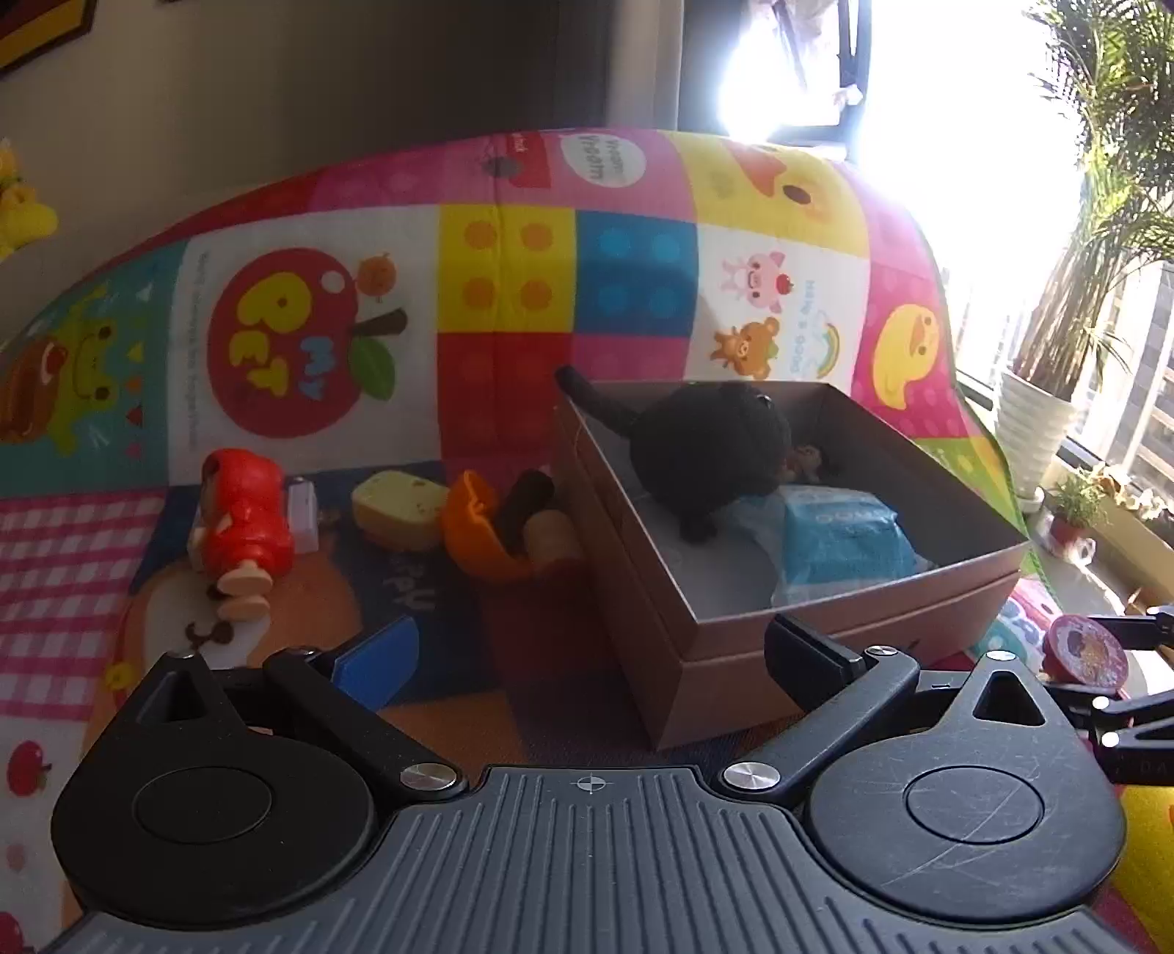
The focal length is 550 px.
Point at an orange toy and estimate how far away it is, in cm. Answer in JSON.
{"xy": [475, 548], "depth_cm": 25.3}
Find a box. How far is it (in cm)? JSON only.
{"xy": [690, 660], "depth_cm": 16.5}
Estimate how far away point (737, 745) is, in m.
0.189
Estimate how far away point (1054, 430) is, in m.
1.121
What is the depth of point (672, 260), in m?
0.413
